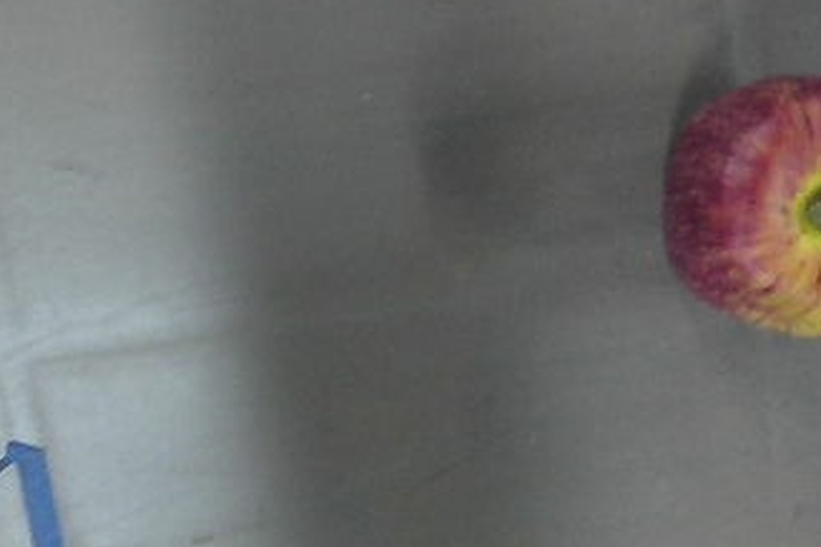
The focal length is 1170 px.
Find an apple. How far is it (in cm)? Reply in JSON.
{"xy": [802, 176], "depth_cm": 28.7}
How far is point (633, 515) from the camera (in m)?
0.37
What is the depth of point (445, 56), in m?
0.35
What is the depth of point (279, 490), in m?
0.38
